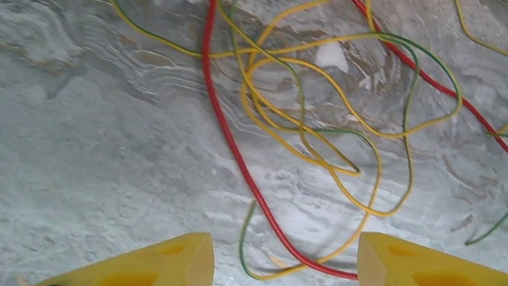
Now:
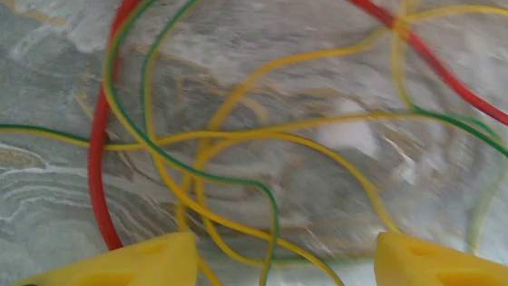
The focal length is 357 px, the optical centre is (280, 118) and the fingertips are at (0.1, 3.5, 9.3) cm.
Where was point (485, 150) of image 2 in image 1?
[409, 72]
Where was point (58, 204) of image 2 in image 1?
[180, 87]
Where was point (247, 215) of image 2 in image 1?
[279, 100]
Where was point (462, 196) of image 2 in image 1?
[398, 100]
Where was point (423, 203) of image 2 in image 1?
[375, 102]
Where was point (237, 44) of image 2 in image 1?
[270, 3]
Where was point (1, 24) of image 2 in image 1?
out of view
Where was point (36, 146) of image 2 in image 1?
[168, 54]
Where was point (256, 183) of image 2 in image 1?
[283, 82]
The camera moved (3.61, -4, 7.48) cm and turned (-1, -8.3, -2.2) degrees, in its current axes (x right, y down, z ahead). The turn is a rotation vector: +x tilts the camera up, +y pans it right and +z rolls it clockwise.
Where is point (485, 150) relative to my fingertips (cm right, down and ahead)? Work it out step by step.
In image 1: (409, 72)
Lens distortion: small
Without the rotation = (409, 72) rotated by (1, 8.3, 2.2) degrees = (474, 69)
Parallax in y = 69 − 150 = -81 px
Pixels from centre = 69 − 118 = -49 px
Depth = (focal length × move down − pixels from centre × move ahead) ÷ parallax = (357 × (-4) − (-49) × 7.48) ÷ (-81) = (-1428 − (-366.52)) ÷ (-81) = -1061.48 ÷ (-81) = 13.1 cm
Right of the camera = (x − centre x) × depth ÷ focal length = (485 − 280) × 13.1 ÷ 357 = 7.5 cm
Down from the camera = (y − centre y) × depth ÷ focal length = (150 − 118) × 13.1 ÷ 357 = 1.2 cm
From the fingertips = (right, down, depth) − fingertips = (7.5, 1.2, 13.1) − (0.1, 3.5, 9.3) = (7.4, -2.3, 3.8) cm
Would closing now pinch that exact spot? no
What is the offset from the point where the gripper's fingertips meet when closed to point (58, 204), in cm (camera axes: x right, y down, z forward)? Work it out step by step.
In image 1: (180, 87)
Lens distortion: small
Without the rotation = (180, 87) rotated by (1, 8.3, 2.2) degrees = (235, 79)
Parallax in x = 235 − 58 = 177 px
Pixels from centre = 235 − 280 = -45 px
Depth = (focal length × move right − pixels from centre × move ahead) ÷ parallax = (357 × 3.61 − (-45) × 7.48) ÷ 177 = (1288.77 − (-336.6)) ÷ 177 = 1625.37 ÷ 177 = 9.2 cm
Right of the camera = (x − centre x) × depth ÷ focal length = (58 − 280) × 9.2 ÷ 357 = -5.7 cm
Down from the camera = (y − centre y) × depth ÷ focal length = (204 − 118) × 9.2 ÷ 357 = 2.2 cm
From the fingertips = (right, down, depth) − fingertips = (-5.7, 2.2, 9.2) − (0.1, 3.5, 9.3) = (-5.8, -1.3, -0.1) cm
Would closing now pinch that exact spot? no
